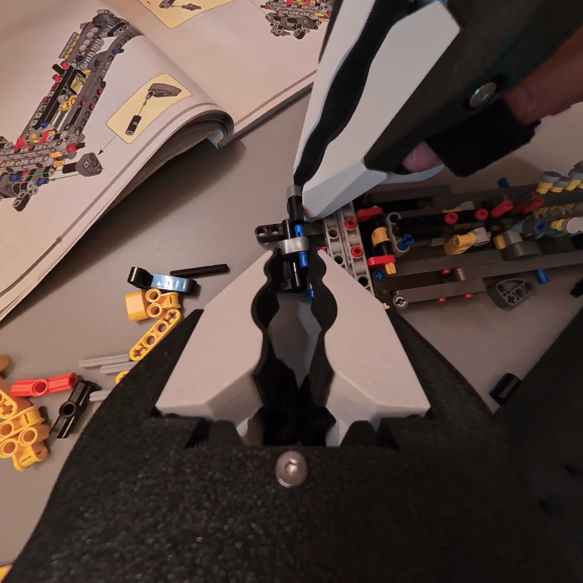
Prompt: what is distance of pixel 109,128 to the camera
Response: About 14.6 centimetres.

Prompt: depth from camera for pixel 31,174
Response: Around 14.9 centimetres.

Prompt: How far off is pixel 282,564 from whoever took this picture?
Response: The camera is 4.0 centimetres from pixel 282,564.

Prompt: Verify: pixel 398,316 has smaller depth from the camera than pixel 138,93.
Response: Yes

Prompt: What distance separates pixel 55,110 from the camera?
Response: Looks like 15.5 centimetres.

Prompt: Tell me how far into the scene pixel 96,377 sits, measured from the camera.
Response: Close to 13.5 centimetres.

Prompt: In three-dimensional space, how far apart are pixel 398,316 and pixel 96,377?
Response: 14.5 centimetres or so.

